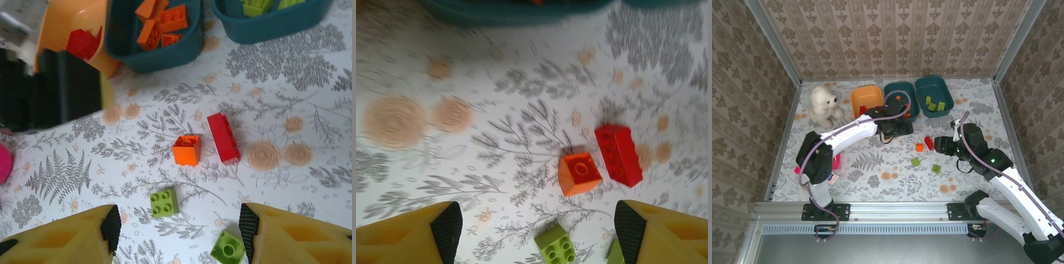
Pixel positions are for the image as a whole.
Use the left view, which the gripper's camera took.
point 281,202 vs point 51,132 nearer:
point 281,202
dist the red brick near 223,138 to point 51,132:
35.3 centimetres
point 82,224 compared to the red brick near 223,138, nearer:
point 82,224
